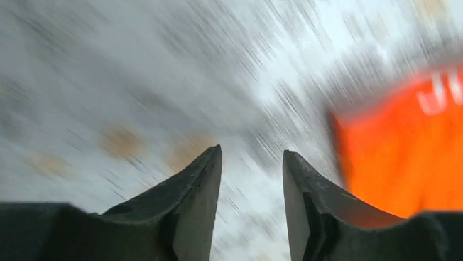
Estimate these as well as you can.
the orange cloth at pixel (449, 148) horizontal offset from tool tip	Right 12.8 cm.
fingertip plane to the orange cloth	3.2 cm.
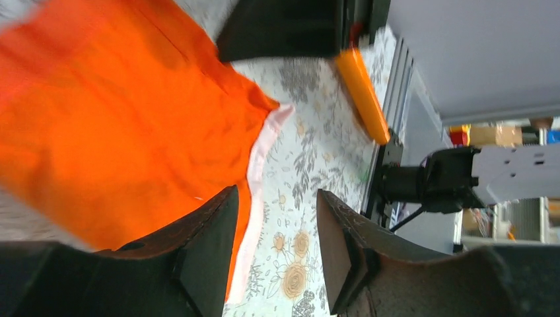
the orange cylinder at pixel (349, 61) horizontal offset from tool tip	Right 9.3 cm.
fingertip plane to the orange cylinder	26.9 cm.
